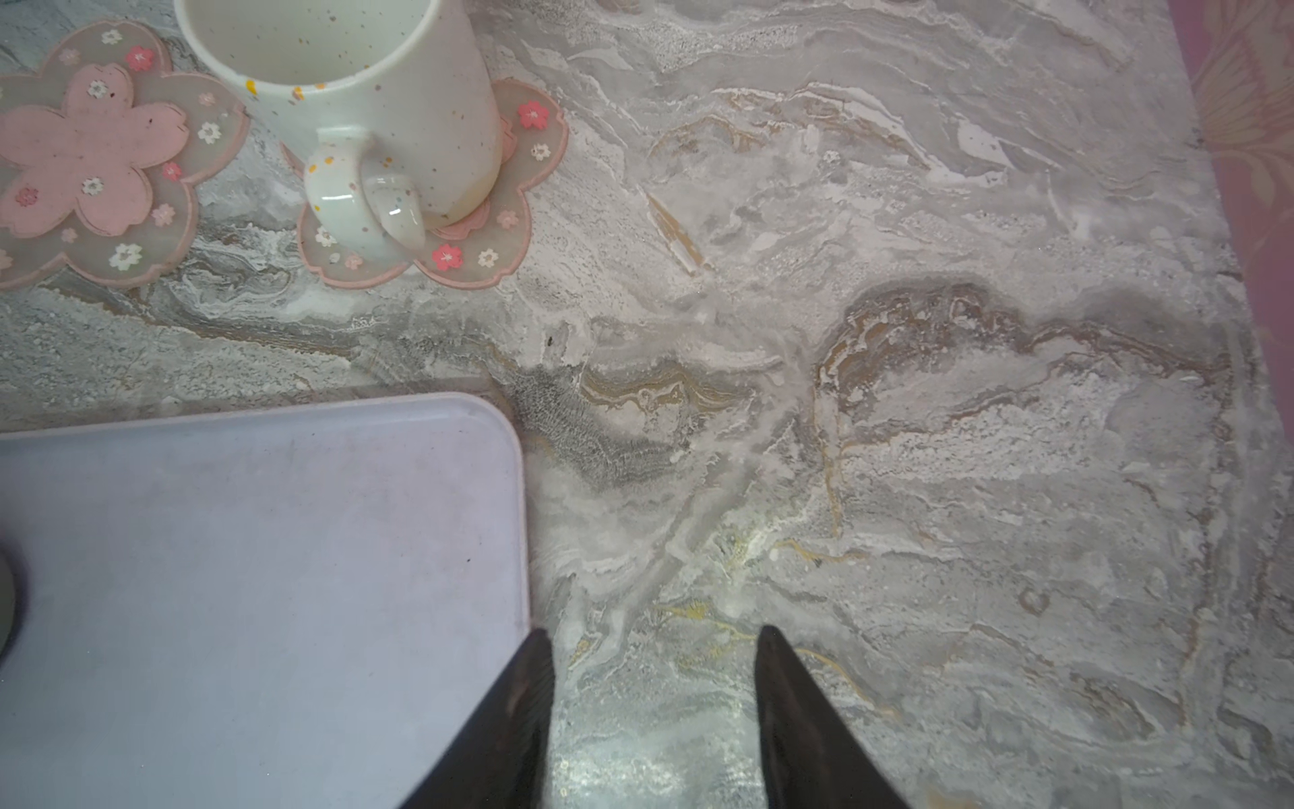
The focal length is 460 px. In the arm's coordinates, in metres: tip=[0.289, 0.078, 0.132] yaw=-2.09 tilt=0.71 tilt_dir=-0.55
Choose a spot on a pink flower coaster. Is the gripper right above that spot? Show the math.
Pink flower coaster: at (118, 130)
Going straight down, the gripper lands at: (639, 577)
Gap right in the image ≈ -0.282 m
Gap up in the image ≈ 0.218 m
Image right, in the arm's axes = (cos(yaw), sin(yaw)) = (cos(-2.09), sin(-2.09)) = (-0.496, -0.868)
Image up, in the arm's axes = (-sin(yaw), cos(yaw)) = (0.868, -0.496)
Move = gap right * image right + gap up * image up = -0.282 * (-0.496, -0.868) + 0.218 * (0.868, -0.496) = (0.329, 0.137) m
Goal = tip + move = (0.289, 0.078) + (0.329, 0.137) = (0.618, 0.215) m
Distance to move = sqrt(0.329^2 + 0.137^2) = 0.356 m
Lined up (within 0.02 m)? 0.356 >= 0.02, so no
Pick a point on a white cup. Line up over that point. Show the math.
White cup: at (366, 79)
Going straight down, the gripper lands at: (639, 577)
Gap right in the image ≈ -0.091 m
Gap up in the image ≈ 0.157 m
Image right, in the arm's axes = (cos(yaw), sin(yaw)) = (cos(-2.09), sin(-2.09)) = (-0.496, -0.868)
Image up, in the arm's axes = (-sin(yaw), cos(yaw)) = (0.868, -0.496)
Move = gap right * image right + gap up * image up = -0.091 * (-0.496, -0.868) + 0.157 * (0.868, -0.496) = (0.181, 0.001) m
Goal = tip + move = (0.289, 0.078) + (0.181, 0.001) = (0.470, 0.079) m
Distance to move = sqrt(0.181^2 + 0.001^2) = 0.181 m
Lined up already (within 0.02 m)? 0.181 >= 0.02, so no
